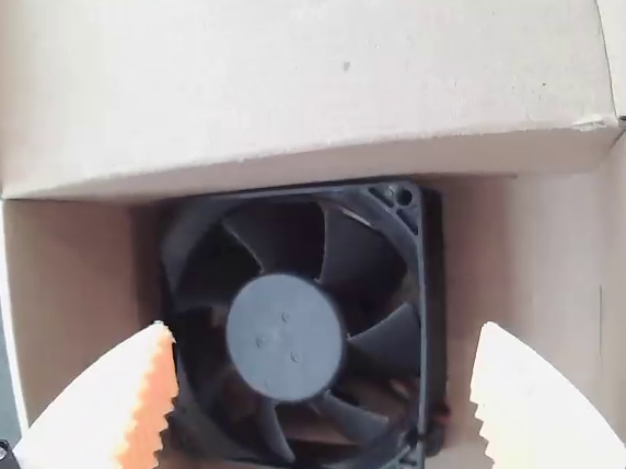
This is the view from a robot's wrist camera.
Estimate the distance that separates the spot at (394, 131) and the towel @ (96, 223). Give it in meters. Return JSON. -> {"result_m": null}
Find the fan and give the pixel. Return JSON. -> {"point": [299, 332]}
